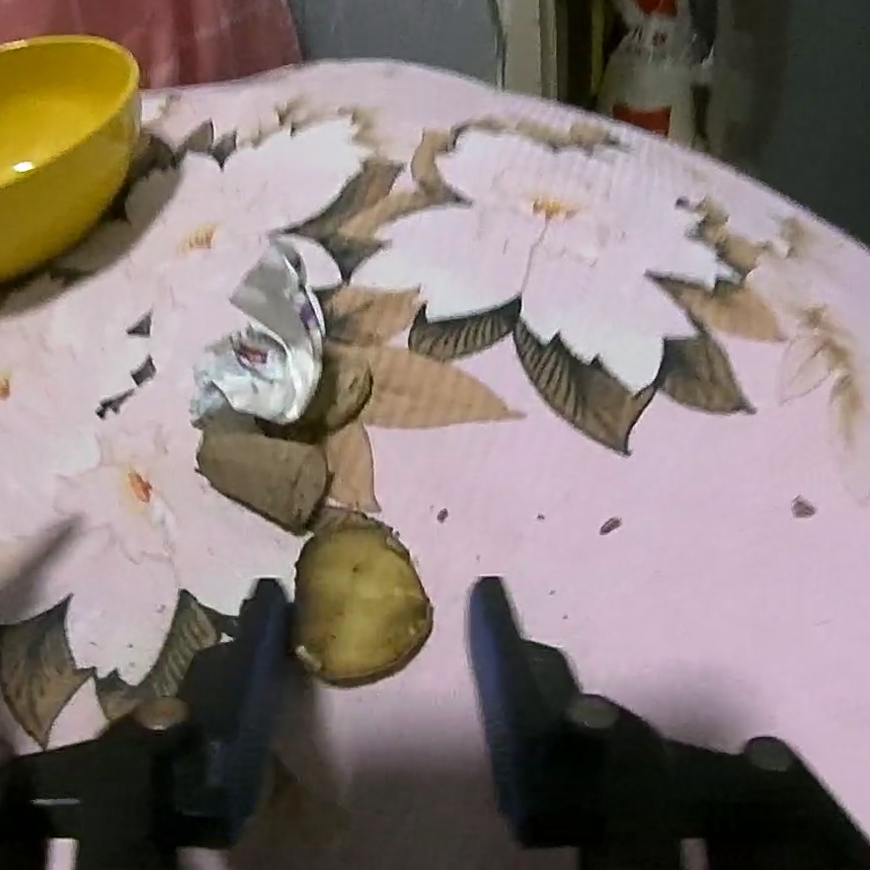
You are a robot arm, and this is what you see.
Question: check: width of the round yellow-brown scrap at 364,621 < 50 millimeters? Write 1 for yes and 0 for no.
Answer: 1

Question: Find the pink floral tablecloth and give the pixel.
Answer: 680,562

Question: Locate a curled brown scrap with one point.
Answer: 266,468

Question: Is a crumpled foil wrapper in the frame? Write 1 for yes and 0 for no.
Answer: 1

